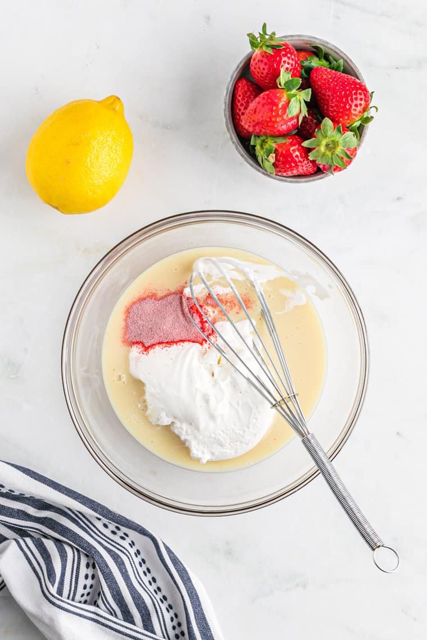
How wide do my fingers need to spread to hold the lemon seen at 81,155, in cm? 6.6 centimetres
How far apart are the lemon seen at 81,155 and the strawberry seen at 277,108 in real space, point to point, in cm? 13.1 centimetres
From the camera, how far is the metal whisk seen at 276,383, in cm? 60.3 centimetres
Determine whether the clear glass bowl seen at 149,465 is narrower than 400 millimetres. yep
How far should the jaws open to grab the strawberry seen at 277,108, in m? 0.032 metres
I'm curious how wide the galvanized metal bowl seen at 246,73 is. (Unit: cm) 10.1 centimetres
